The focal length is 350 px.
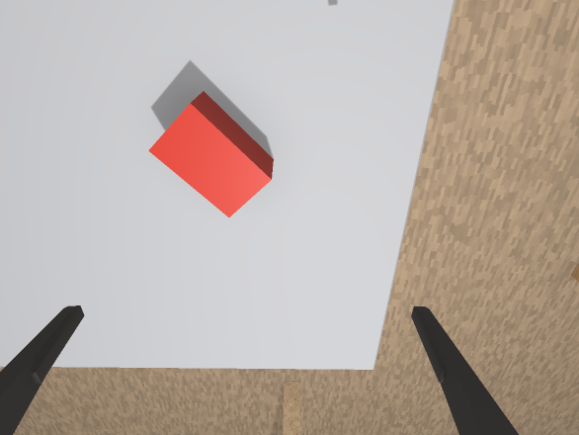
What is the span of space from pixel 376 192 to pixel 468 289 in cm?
135.3

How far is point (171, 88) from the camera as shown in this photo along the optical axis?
0.246 m

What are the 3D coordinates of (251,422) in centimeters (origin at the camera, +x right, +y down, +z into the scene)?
(-21.1, 113.1, 190.5)

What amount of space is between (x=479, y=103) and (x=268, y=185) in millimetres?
1021

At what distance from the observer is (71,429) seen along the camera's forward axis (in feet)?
6.337

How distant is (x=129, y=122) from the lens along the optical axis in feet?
0.846

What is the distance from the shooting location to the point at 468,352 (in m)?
1.622

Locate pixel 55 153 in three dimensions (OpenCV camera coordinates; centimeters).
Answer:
(-18.2, -5.0, 27.0)

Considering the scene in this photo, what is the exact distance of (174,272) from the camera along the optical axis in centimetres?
33.0

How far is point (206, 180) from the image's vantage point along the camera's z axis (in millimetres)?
239

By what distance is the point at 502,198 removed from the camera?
47.88 inches

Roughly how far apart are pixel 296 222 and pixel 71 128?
0.189 m

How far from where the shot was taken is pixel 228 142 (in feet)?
0.740

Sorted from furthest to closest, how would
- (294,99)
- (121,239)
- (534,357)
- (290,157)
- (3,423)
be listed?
(534,357)
(121,239)
(290,157)
(294,99)
(3,423)

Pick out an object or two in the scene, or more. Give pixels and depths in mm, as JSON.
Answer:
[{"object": "block", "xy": [214, 155], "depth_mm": 230}]

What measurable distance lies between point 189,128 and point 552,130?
1267 mm

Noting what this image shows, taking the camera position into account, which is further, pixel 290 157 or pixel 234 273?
pixel 234 273

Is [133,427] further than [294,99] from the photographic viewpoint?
Yes
